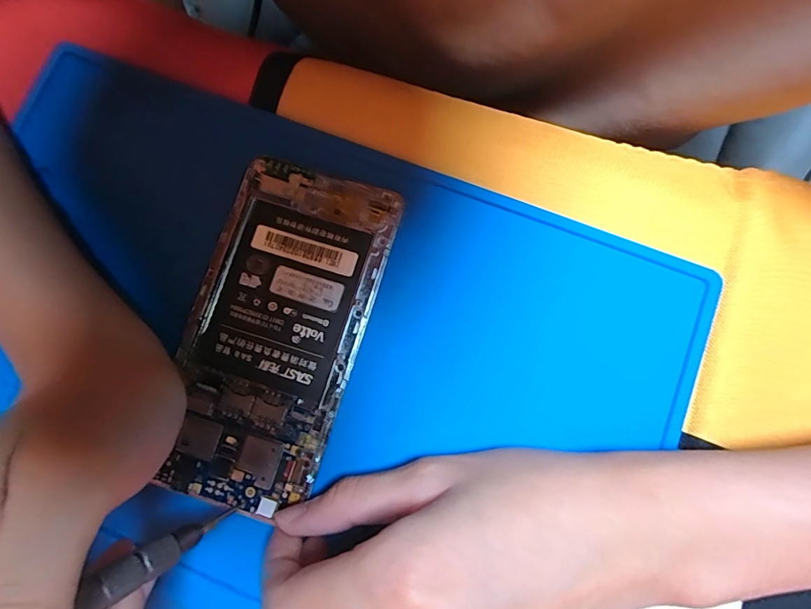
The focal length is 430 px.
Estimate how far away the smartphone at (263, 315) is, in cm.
17.8
